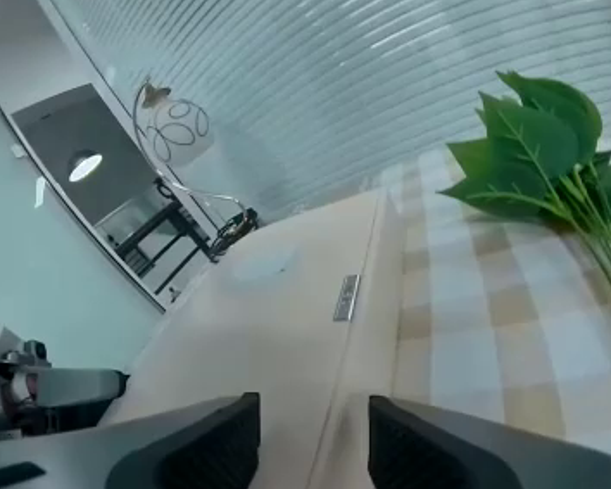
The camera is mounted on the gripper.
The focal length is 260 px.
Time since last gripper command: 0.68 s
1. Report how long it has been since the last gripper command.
It has been 0.68 s since the last gripper command.
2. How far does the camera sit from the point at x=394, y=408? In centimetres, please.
7.9
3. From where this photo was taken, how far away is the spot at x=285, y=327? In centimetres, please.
14.2
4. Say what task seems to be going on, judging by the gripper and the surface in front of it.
possibly reaching toward a tabletop item
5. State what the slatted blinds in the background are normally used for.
blocking light and giving privacy
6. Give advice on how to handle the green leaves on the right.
Grip them gently by the stems so the leaves don't bend or tear.
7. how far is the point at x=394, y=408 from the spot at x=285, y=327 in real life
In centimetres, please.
7.7
